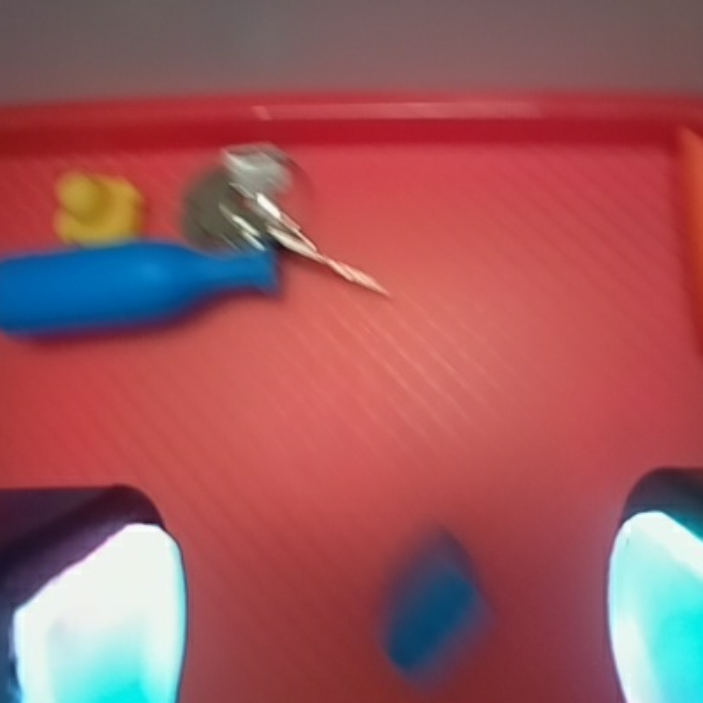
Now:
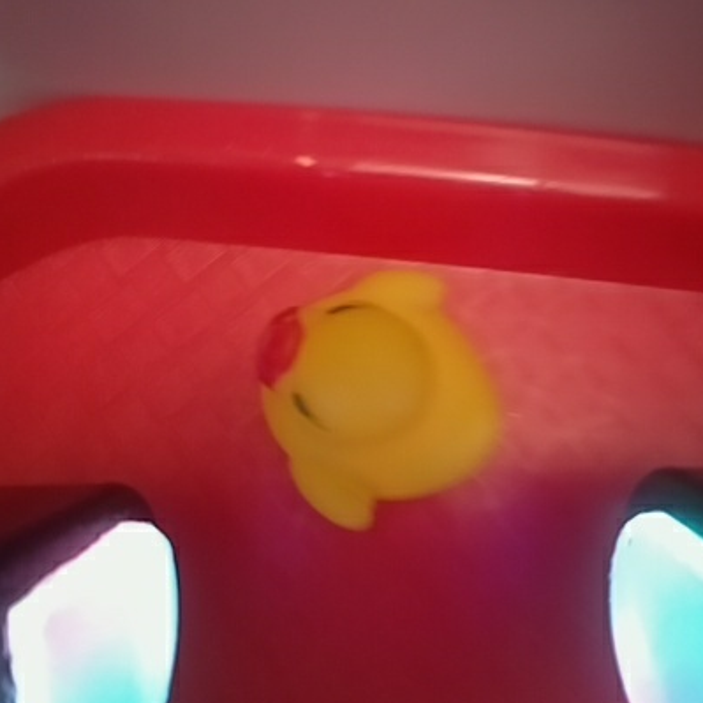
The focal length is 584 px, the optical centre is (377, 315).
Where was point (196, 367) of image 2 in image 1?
out of view
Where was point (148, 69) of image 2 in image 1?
out of view
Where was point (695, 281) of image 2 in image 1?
[172, 150]
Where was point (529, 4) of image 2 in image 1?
[75, 62]
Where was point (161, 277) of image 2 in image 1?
out of view
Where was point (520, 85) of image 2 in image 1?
[91, 88]
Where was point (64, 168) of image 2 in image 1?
out of view
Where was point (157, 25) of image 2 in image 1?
out of view
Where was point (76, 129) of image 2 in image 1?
out of view
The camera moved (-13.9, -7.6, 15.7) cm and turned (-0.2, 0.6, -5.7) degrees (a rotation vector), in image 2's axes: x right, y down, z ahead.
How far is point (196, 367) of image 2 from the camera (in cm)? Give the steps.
Same point in image 1: out of view, so can't triangulate
Depth by eye ~ 9.9 cm
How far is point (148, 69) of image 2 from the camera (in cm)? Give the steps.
Same point in image 1: out of view, so can't triangulate
Depth by eye ~ 9.5 cm
